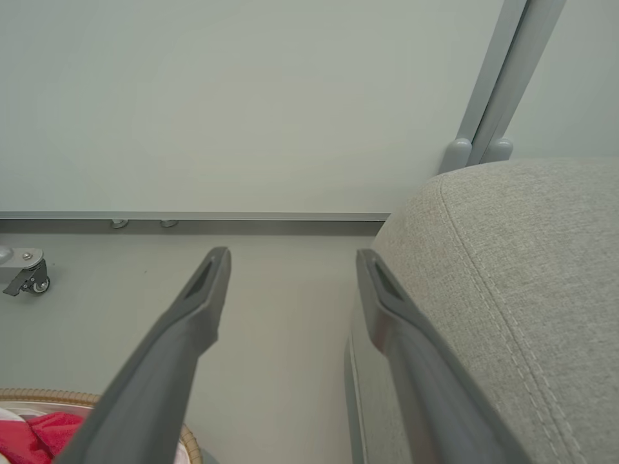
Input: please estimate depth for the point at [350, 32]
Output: 42.3 cm.
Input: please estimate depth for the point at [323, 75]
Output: 45.6 cm.
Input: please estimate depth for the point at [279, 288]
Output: 58.2 cm.
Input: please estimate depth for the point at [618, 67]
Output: 46.7 cm.
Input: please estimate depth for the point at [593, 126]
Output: 52.8 cm.
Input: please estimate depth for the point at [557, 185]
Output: 23.6 cm.
